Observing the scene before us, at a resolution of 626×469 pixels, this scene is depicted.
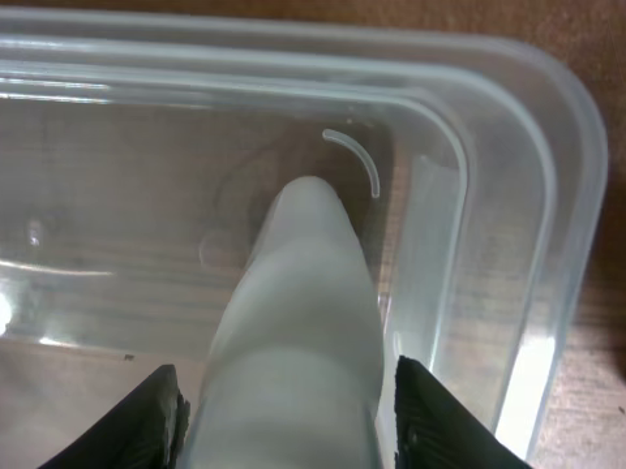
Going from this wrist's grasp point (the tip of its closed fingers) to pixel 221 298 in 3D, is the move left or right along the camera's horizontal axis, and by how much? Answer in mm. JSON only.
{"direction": "left", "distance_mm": 30}

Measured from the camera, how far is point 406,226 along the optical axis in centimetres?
16.8

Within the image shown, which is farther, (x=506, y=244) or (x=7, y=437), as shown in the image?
(x=7, y=437)

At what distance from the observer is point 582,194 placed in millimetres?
162

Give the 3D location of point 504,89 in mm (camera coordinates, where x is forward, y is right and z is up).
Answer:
(153, 66, 51)

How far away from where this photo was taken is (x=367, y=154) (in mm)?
161

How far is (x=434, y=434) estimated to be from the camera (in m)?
0.08

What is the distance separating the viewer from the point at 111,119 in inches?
6.32

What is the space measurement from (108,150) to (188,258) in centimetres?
5.5

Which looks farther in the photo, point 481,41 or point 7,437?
point 7,437

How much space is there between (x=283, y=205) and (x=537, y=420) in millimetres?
142

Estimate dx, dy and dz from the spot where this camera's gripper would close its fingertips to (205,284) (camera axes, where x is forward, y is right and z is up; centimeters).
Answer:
(8.2, -3.6, 1.3)

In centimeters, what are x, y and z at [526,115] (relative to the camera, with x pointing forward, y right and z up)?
(15.6, 7.4, 4.2)

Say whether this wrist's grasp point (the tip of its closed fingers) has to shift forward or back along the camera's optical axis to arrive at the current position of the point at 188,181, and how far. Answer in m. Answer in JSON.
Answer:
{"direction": "forward", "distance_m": 0.071}

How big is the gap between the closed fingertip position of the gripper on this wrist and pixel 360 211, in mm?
89

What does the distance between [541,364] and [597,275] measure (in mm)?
41

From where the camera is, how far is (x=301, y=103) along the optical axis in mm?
157

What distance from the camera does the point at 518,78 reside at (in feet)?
0.50

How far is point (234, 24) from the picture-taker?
151mm

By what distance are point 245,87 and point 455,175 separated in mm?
84

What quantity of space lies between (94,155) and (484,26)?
153mm

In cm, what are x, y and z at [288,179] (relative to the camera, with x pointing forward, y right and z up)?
(16.4, -1.0, 2.1)

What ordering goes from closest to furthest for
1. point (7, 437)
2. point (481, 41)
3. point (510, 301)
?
point (481, 41), point (510, 301), point (7, 437)

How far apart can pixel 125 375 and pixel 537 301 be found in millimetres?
180

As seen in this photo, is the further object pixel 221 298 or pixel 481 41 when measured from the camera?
pixel 221 298

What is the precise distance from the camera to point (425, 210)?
6.53 inches

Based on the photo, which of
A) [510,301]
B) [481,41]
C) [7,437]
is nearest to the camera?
[481,41]
